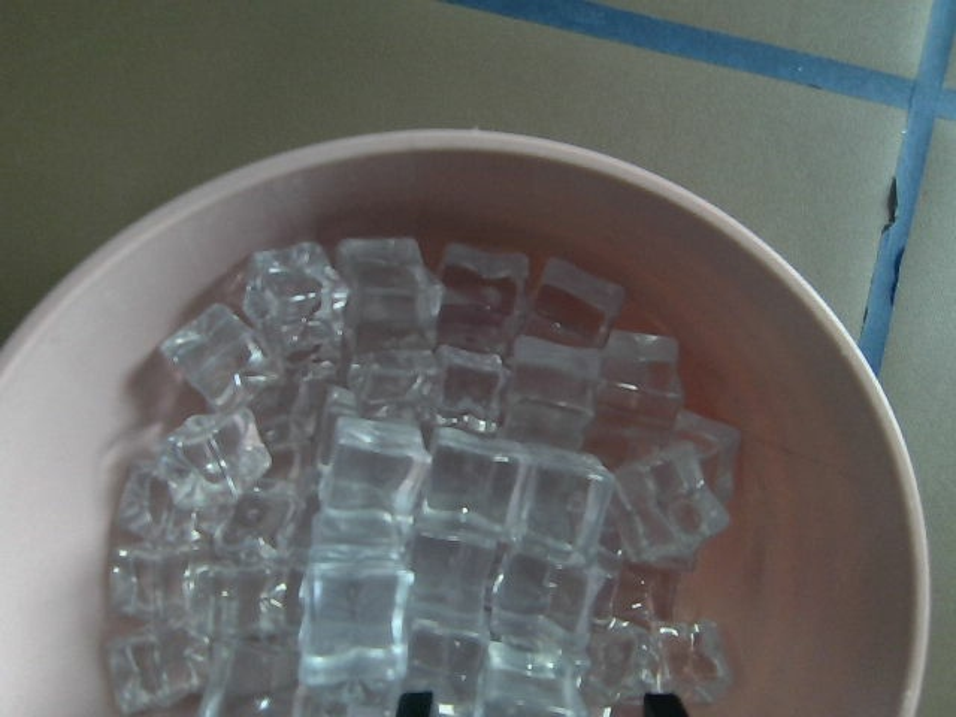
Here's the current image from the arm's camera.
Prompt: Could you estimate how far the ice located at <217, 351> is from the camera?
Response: Seen from the camera, the ice located at <217, 351> lies at a depth of 0.168 meters.

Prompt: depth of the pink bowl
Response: From where the picture was taken, the pink bowl is about 0.172 meters away.

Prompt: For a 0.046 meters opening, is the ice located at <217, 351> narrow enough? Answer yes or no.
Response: yes

